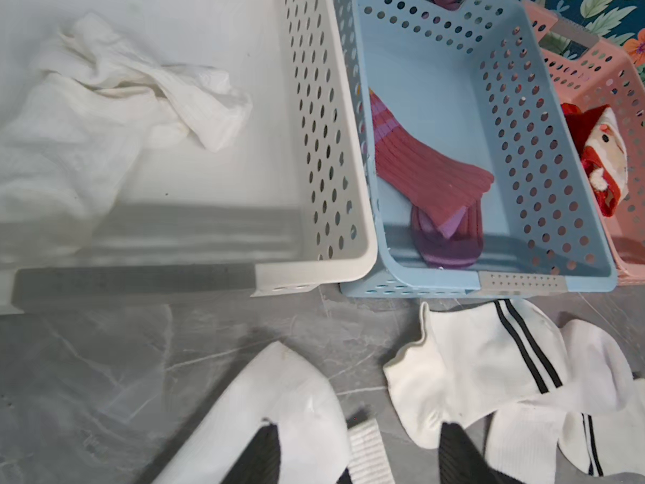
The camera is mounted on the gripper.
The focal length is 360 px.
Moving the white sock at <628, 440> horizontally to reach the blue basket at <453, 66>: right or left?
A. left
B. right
A
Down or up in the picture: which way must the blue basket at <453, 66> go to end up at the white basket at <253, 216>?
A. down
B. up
A
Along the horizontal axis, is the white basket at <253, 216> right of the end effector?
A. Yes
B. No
B
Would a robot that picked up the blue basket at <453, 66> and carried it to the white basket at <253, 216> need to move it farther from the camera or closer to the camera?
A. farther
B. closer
B
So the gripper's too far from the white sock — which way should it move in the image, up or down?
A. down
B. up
A
